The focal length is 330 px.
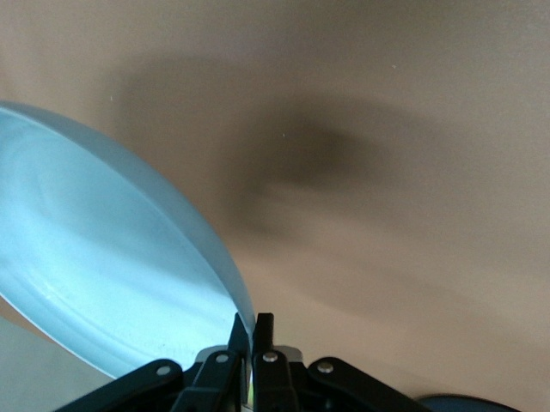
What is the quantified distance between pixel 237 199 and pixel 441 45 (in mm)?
191

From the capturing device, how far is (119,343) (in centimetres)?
21.1

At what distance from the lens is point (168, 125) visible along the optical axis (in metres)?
0.28

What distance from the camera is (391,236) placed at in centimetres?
26.0

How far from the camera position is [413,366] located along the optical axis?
341 mm

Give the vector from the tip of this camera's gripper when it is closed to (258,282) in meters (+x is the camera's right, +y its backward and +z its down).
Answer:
(-0.009, -0.193, 0.021)

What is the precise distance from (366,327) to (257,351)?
0.24m

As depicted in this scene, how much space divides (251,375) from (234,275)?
0.135 feet

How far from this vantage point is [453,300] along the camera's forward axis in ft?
0.90

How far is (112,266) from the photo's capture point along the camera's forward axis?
0.18 m

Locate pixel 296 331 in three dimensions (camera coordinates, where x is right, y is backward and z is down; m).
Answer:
(0.023, -0.384, 0.144)

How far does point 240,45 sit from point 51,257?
0.17 m

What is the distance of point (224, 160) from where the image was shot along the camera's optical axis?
0.913 ft

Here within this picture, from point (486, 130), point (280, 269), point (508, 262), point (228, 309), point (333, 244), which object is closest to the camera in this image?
point (228, 309)

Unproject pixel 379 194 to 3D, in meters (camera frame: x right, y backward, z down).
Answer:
(0.075, -0.243, -0.009)

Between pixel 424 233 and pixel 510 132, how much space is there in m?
0.09

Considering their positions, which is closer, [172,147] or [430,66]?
[430,66]

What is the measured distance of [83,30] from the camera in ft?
0.84

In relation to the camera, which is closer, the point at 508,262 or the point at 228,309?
the point at 228,309

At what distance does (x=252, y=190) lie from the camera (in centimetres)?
28.6

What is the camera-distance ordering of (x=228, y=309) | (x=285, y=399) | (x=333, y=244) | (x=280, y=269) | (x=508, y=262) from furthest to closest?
(x=280, y=269) > (x=333, y=244) > (x=508, y=262) > (x=228, y=309) > (x=285, y=399)

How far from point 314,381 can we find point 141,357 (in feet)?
0.50

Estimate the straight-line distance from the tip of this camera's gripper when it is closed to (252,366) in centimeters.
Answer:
4.2

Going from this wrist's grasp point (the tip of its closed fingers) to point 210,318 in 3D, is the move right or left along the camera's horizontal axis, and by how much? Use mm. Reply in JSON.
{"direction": "left", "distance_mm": 25}

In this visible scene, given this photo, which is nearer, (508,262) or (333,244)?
(508,262)

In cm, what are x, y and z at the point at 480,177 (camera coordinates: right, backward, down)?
(12.9, -20.9, -1.9)

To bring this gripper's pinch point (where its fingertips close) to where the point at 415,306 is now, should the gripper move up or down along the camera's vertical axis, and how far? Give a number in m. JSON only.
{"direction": "down", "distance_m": 0.028}
